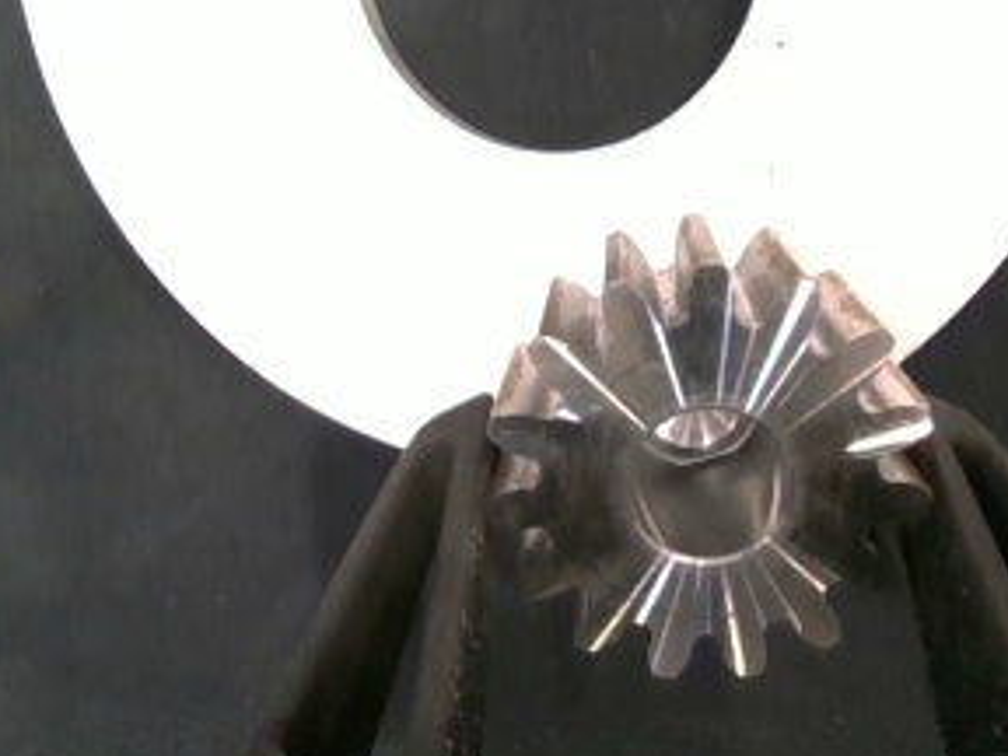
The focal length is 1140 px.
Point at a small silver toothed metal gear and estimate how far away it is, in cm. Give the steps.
Location: (705, 428)
Opposite edges: (577, 639), (820, 275)
Span in the image = sqrt((820 - 577)^2 + (639 - 275)^2) = 438 px
True span ≈ 4.4 cm
Distance = focal length * true span / span in the image = 1140 * 4.4 / 438 = 11.5 cm
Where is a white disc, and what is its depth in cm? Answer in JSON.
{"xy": [355, 236], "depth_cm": 15.2}
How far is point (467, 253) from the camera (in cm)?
15.1
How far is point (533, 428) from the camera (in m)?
0.110
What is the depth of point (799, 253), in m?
0.147
